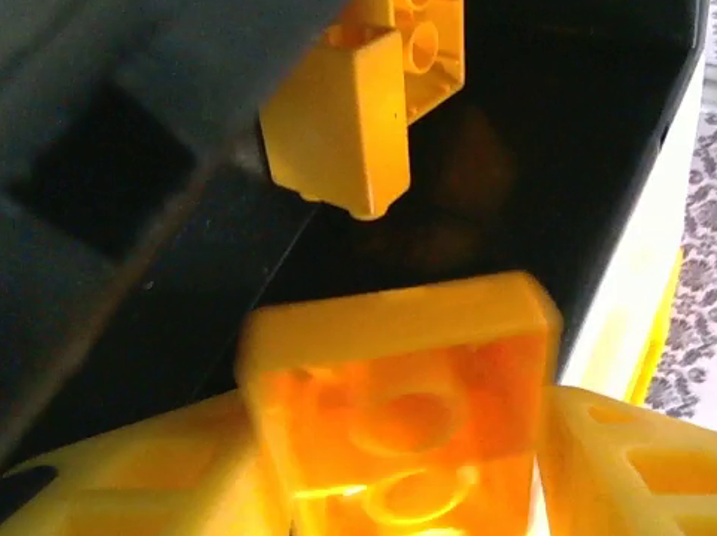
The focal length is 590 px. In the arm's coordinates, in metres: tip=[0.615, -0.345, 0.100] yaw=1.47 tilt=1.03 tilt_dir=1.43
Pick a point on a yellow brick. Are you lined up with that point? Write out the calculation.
Yellow brick: pixel (397, 408)
Going straight down, the gripper lands at: (421, 410)
Error right in the image ≈ -0.009 m
Error up in the image ≈ 0.010 m
Image right, in the arm's axes = (cos(yaw), sin(yaw)) = (cos(1.47), sin(1.47)) = (0.101, 0.995)
Image up, in the arm's axes = (-sin(yaw), cos(yaw)) = (-0.995, 0.101)
Move = error right × image right + error up × image up = -0.009 × (0.101, 0.995) + 0.010 × (-0.995, 0.101) = (-0.011, -0.008) m
New position = tip + move = (0.615, -0.345) + (-0.011, -0.008) = (0.604, -0.353) m
Distance to move = √((-0.011)² + (-0.008)²) = 0.014 m
Lined up (within 0.02 m)? 0.014 < 0.02, so yes
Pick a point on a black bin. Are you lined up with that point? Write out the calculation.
Black bin: pixel (591, 15)
Going straight down, the gripper lands at: (421, 410)
Error right in the image ≈ 0.105 m
Error up in the image ≈ 0.044 m
Image right, in the arm's axes = (cos(yaw), sin(yaw)) = (cos(1.47), sin(1.47)) = (0.101, 0.995)
Image up, in the arm's axes = (-sin(yaw), cos(yaw)) = (-0.995, 0.101)
Move = error right × image right + error up × image up = 0.105 × (0.101, 0.995) + 0.044 × (-0.995, 0.101) = (-0.033, 0.109) m
New position = tip + move = (0.615, -0.345) + (-0.033, 0.109) = (0.582, -0.236) m
Distance to move = √((-0.033)² + 0.109²) = 0.114 m
Lined up (within 0.02 m)? 0.114 ≥ 0.02, so no
